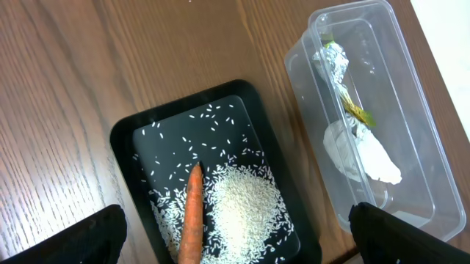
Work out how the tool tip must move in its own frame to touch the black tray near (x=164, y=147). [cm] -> 9.3 cm to the left, 8.1 cm down, 19.7 cm forward
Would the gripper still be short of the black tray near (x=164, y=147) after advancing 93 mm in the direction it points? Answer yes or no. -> yes
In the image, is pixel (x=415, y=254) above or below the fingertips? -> below
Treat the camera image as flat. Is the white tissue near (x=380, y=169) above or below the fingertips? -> above
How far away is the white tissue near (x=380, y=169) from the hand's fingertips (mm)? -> 326 mm
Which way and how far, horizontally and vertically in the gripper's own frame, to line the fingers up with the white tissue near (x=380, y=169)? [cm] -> 20.9 cm to the right, 12.7 cm down
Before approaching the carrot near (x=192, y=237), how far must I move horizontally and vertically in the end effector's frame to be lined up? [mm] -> 53 mm to the left, 168 mm down
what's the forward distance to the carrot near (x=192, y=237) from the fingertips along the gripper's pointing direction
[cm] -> 12.9 cm
